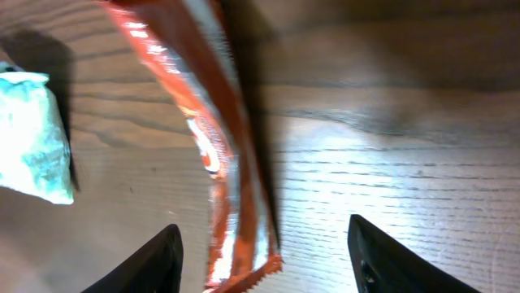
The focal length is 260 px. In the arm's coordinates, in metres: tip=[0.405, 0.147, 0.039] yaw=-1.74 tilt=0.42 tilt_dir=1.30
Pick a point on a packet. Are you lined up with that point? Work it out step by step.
Packet: pixel (172, 29)
Spot straight below the gripper: (298, 177)
Gap right in the image ~ -0.042 m
Gap up in the image ~ 0.071 m
Image right, in the arm's axes = (cos(yaw), sin(yaw)) = (cos(-1.74), sin(-1.74)) = (-0.168, -0.986)
Image up, in the arm's axes = (-sin(yaw), cos(yaw)) = (0.986, -0.168)
Move = gap right * image right + gap up * image up = -0.042 * (-0.168, -0.986) + 0.071 * (0.986, -0.168) = (0.077, 0.029) m
Goal = tip + move = (0.405, 0.147) + (0.077, 0.029) = (0.482, 0.176) m
Length of the move = sqrt(0.077**2 + 0.029**2) = 0.082 m
Lined up (within 0.02 m)? 0.082 >= 0.02, so no
